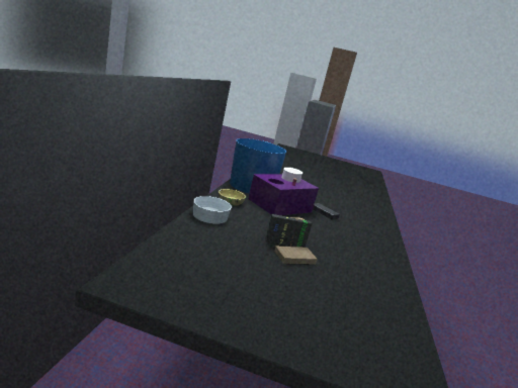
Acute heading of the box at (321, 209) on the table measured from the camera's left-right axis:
48 degrees
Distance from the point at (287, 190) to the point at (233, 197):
15.7cm
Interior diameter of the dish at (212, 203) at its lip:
8.6cm
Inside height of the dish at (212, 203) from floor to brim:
2.7cm
